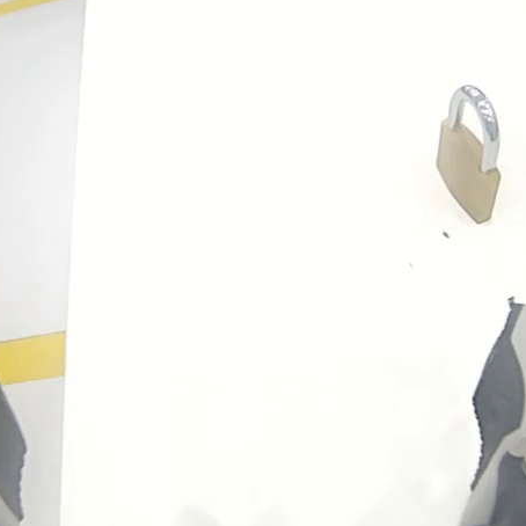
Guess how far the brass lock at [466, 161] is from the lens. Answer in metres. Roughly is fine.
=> 0.27m
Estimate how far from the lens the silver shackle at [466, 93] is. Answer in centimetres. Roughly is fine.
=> 25cm
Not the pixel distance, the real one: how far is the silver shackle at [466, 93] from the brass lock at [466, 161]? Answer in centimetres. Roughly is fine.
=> 3cm
